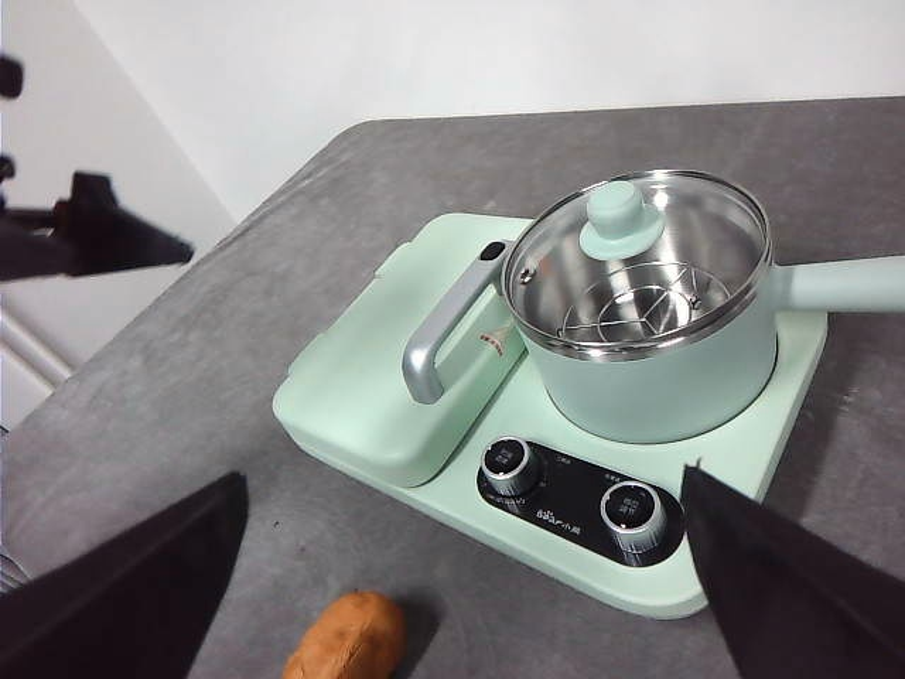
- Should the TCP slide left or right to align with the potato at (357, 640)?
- Left.
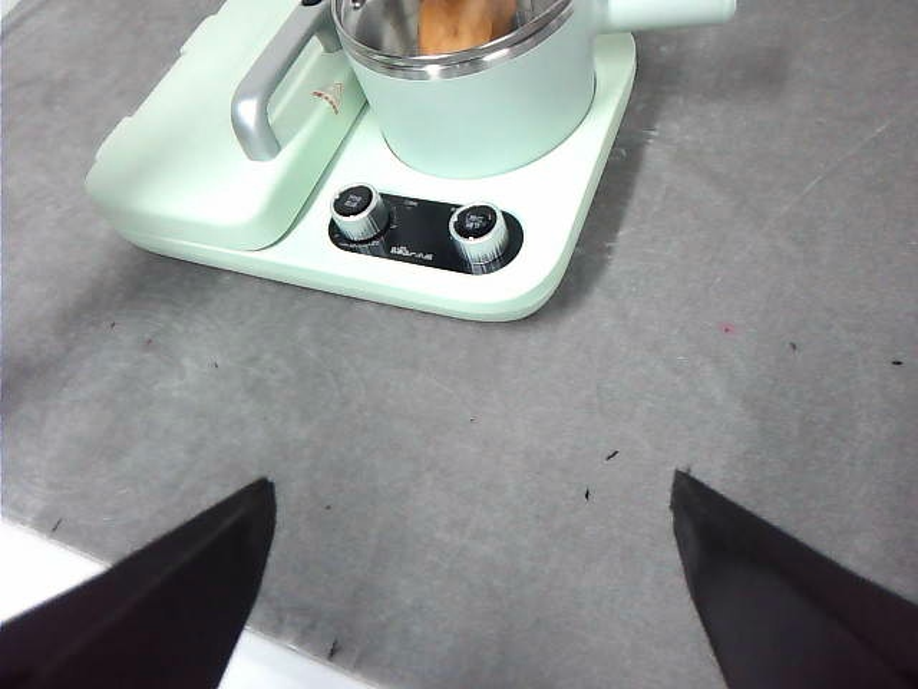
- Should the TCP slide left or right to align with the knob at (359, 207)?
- Left.
